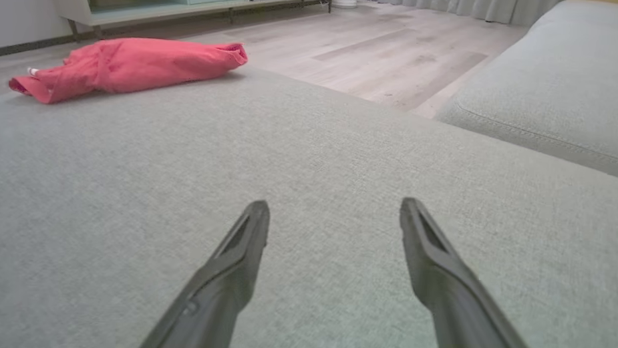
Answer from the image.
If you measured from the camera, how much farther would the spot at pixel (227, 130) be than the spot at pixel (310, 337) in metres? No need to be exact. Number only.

0.16

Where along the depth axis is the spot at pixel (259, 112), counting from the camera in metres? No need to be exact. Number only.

0.34

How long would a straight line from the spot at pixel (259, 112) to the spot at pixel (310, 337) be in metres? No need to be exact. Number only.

0.24

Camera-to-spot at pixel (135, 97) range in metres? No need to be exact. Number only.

0.38

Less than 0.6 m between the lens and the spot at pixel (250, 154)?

yep

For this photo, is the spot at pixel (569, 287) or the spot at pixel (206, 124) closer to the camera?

spot at pixel (569, 287)

